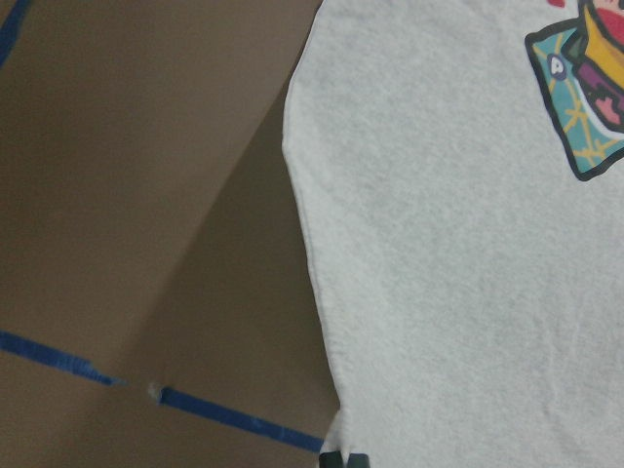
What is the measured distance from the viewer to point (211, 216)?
0.29m

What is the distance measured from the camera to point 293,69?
0.993 ft

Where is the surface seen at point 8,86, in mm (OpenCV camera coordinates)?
(-172, -85, 255)

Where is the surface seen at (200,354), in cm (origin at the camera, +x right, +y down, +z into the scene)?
(-7.0, 7.4, 28.3)

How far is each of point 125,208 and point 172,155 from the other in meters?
0.04

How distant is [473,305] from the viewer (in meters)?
0.31

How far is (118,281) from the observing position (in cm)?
27.1

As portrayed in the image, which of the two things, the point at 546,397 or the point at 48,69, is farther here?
the point at 546,397

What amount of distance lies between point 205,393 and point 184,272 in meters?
0.08

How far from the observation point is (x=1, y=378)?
25.1 cm

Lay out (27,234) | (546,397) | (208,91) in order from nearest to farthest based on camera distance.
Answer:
(27,234)
(208,91)
(546,397)

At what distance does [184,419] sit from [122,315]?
7.5 centimetres

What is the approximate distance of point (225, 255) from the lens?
11.35 inches

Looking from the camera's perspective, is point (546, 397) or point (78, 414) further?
point (546, 397)

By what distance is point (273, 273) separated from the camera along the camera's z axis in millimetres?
294

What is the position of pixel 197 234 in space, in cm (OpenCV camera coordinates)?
(-7.2, -0.1, 28.4)

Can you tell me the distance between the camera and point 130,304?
0.27 metres

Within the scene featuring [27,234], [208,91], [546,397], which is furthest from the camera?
[546,397]

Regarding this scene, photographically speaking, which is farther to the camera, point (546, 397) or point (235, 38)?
point (546, 397)

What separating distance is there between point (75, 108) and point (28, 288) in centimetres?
10.7

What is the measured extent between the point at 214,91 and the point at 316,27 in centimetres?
8.3

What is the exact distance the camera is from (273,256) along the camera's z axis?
0.29 metres

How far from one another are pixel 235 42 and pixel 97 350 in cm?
21.0
